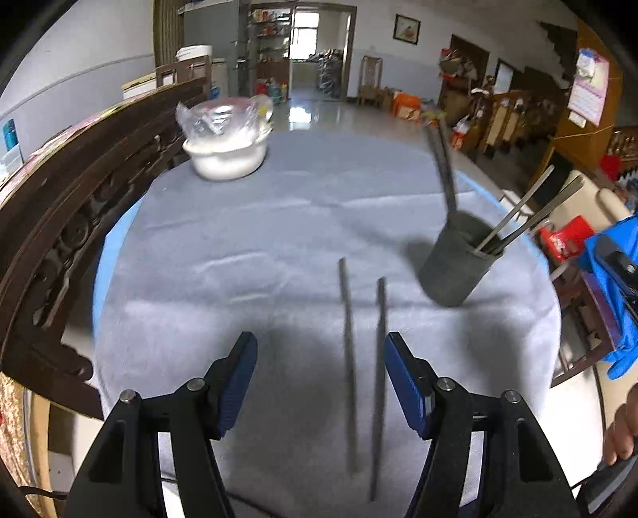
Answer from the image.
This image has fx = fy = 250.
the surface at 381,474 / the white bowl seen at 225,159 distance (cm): 50.5
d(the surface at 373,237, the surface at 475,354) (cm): 21.9
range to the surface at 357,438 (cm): 18.3
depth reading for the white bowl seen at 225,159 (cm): 39.1
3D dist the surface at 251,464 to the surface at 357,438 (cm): 9.8
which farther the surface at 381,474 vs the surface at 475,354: surface at 475,354
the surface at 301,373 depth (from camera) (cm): 22.3
